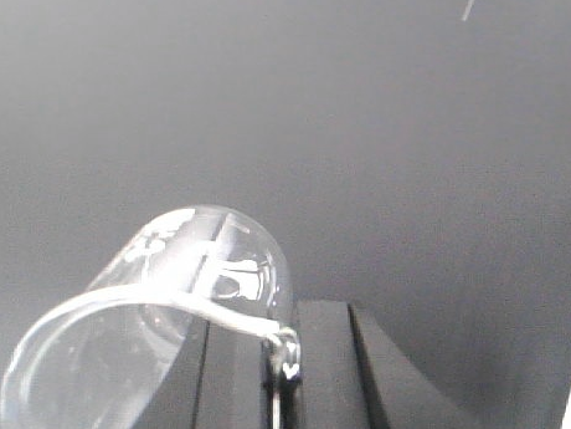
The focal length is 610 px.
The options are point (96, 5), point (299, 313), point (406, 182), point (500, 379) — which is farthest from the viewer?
point (96, 5)

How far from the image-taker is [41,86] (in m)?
0.536

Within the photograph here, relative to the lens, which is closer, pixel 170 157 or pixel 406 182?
pixel 406 182

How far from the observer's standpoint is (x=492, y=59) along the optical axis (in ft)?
1.350

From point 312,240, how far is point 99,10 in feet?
1.068

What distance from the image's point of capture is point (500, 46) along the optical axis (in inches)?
16.26

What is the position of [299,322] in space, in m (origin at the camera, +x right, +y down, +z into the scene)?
(0.002, 0.018, 0.106)

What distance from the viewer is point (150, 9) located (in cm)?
54.1

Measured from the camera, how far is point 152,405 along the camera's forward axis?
83 millimetres

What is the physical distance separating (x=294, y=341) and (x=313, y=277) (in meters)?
0.289

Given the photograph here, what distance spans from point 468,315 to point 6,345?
1.019ft

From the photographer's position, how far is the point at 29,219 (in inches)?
18.60

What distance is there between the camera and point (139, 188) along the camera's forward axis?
0.451 metres

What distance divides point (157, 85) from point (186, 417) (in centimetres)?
44.3

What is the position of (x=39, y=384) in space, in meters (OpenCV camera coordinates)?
(-0.059, 0.041, 0.149)

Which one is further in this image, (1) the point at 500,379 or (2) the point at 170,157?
(2) the point at 170,157

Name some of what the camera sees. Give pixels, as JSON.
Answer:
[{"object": "beaker", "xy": [128, 342]}]

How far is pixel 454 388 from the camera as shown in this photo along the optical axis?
345mm
